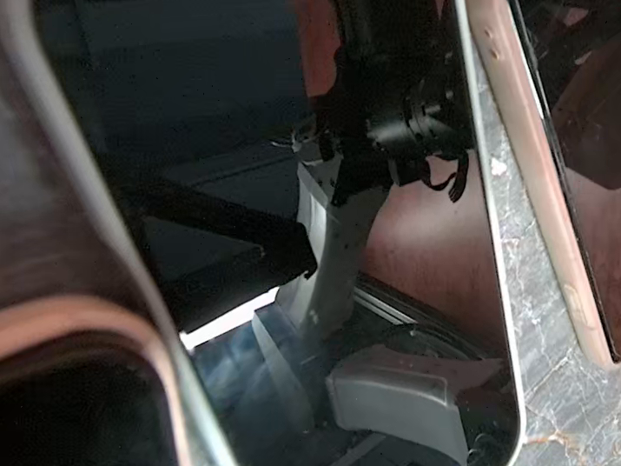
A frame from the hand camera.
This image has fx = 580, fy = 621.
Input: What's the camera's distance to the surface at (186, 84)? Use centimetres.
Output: 9.5 cm
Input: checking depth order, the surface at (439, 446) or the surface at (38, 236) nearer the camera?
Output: The surface at (38, 236)
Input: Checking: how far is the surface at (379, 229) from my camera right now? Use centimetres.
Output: 11.9 cm
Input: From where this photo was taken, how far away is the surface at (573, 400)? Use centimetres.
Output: 19.7 cm
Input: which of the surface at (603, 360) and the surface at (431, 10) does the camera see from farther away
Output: The surface at (603, 360)
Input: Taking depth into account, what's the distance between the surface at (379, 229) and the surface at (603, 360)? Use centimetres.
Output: 11.4 cm
